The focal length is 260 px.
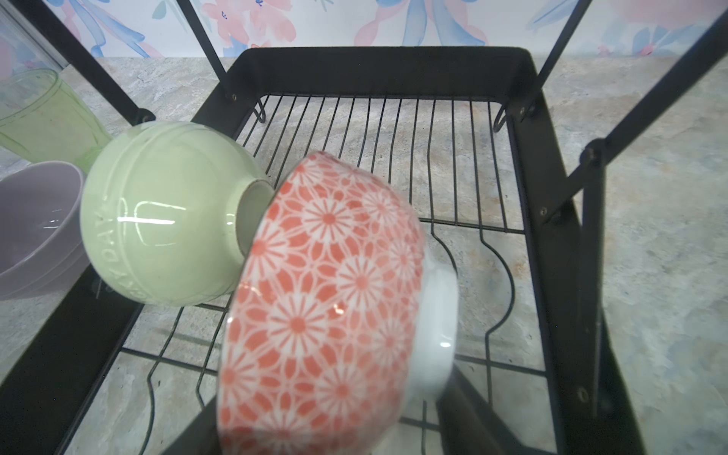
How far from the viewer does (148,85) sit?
0.404 meters

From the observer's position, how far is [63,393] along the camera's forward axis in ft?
0.496

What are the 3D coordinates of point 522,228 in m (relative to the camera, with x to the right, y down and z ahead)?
(0.151, 0.000, 0.216)

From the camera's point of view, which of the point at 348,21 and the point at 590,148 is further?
the point at 348,21

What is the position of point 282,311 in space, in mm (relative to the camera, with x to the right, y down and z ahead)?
(-14, 18, 60)

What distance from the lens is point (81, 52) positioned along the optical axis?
0.443 feet

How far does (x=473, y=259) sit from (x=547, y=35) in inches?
13.41

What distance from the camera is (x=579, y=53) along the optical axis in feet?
1.107

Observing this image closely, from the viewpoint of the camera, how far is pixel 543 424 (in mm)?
154

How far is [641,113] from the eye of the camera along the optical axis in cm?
10.4

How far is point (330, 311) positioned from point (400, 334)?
0.068ft

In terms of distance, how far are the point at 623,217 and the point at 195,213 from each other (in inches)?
12.55

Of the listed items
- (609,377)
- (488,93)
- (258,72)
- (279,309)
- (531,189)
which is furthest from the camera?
(258,72)

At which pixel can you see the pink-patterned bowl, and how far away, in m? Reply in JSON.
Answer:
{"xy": [327, 300], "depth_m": 0.062}

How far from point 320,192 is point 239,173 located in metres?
0.096

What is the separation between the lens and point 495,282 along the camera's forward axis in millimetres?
196

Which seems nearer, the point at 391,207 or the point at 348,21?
the point at 391,207

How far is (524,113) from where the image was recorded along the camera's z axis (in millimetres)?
205
